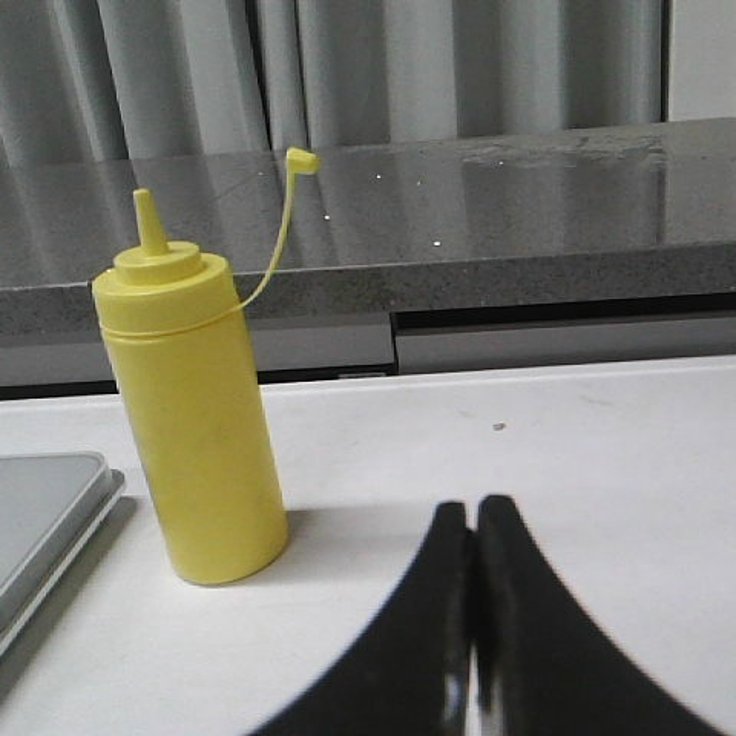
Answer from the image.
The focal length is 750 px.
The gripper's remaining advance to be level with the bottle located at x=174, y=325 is 8.7 in.
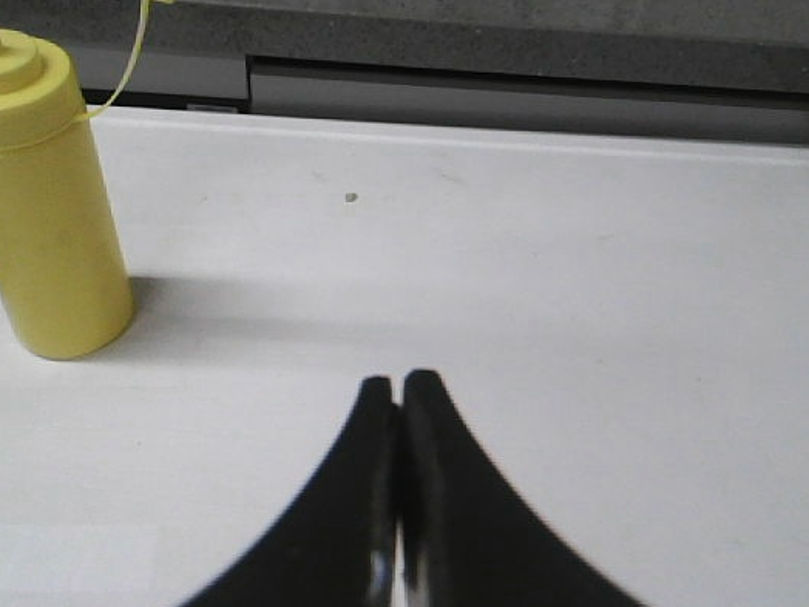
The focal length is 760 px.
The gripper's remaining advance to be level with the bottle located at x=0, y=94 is 8.2 in.
